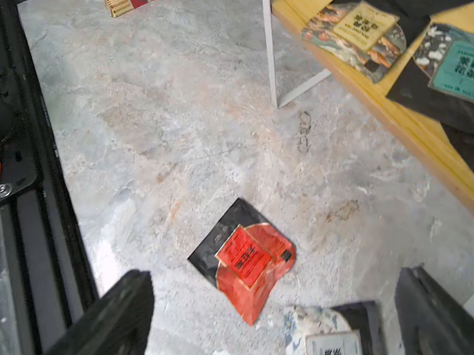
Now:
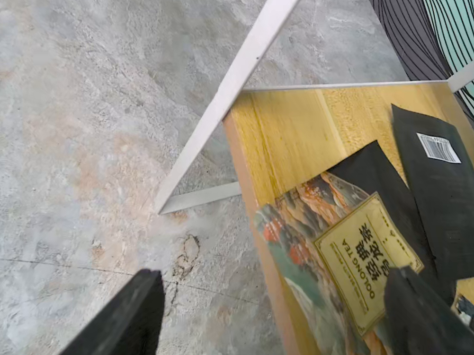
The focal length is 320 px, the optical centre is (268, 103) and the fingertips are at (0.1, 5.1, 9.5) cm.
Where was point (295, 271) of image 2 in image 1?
[324, 42]
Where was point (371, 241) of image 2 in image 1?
[362, 19]
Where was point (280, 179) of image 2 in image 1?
[305, 17]
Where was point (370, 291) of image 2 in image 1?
[365, 36]
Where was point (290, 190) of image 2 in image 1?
[312, 18]
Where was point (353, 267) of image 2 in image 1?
[353, 31]
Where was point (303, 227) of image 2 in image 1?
[323, 28]
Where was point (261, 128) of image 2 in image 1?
[289, 4]
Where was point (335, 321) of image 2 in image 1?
[348, 51]
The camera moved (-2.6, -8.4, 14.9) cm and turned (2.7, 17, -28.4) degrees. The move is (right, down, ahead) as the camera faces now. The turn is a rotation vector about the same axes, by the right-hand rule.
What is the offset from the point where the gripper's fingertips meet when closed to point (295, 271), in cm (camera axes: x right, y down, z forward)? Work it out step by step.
Same point in image 1: (324, 42)
Lens distortion: small, but non-square pixels can throw off triangulation
Depth by eye ≈ 12.2 cm
Right of the camera ≈ 1.0 cm
Down from the camera ≈ 6.0 cm
Offset = (right, down, depth) − fingertips = (1.0, 6.0, 12.2) − (0.1, 5.1, 9.5) = (0.9, 0.9, 2.7) cm
Between the fingers? no
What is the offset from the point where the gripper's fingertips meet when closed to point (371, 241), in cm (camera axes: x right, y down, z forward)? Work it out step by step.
Same point in image 1: (362, 19)
Lens distortion: small, but non-square pixels can throw off triangulation
Depth by eye ≈ 14.5 cm
Right of the camera ≈ 4.7 cm
Down from the camera ≈ 5.8 cm
Offset = (right, down, depth) − fingertips = (4.7, 5.8, 14.5) − (0.1, 5.1, 9.5) = (4.6, 0.7, 5.0) cm
Between the fingers? no
